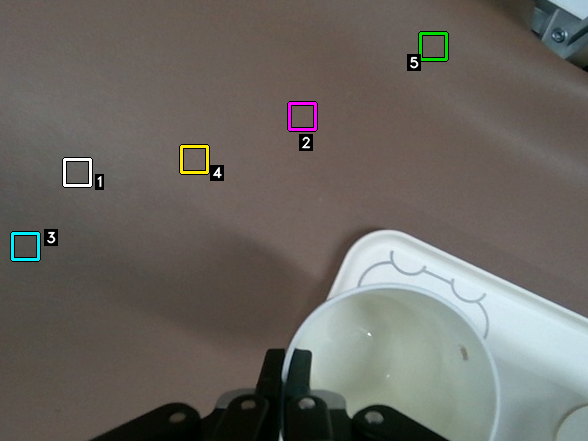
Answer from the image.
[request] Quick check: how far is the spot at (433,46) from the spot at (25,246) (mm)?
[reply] 324 mm
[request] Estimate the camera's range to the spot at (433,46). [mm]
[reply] 306 mm
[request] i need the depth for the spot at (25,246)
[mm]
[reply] 282 mm
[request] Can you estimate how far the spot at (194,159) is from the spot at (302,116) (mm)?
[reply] 83 mm
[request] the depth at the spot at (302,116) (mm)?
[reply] 298 mm
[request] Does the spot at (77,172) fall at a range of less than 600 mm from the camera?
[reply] yes
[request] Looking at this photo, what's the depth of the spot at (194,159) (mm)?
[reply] 292 mm
